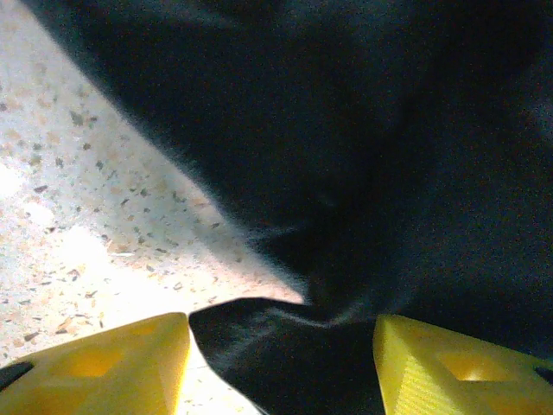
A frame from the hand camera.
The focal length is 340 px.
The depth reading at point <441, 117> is 10 centimeters.
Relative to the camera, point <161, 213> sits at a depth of 10 centimeters.
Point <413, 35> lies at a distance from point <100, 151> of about 9 centimeters.
